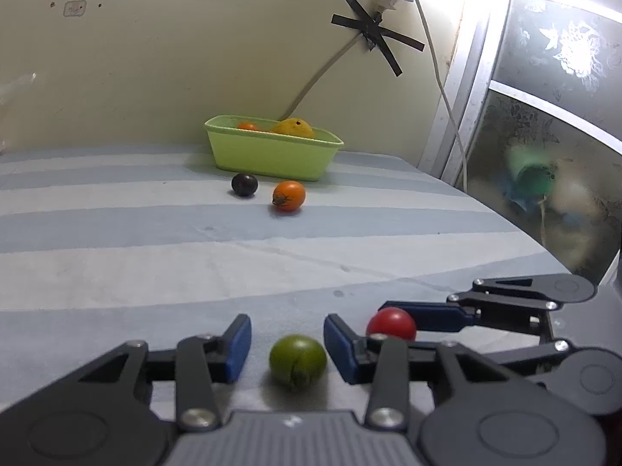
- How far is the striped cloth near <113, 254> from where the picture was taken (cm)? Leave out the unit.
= 19.7
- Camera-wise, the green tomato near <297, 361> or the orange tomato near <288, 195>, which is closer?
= green tomato
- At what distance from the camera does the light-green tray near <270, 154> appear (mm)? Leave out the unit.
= 362
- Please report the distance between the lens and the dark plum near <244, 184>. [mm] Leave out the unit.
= 307
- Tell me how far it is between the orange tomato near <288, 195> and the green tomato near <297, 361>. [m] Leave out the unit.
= 0.188
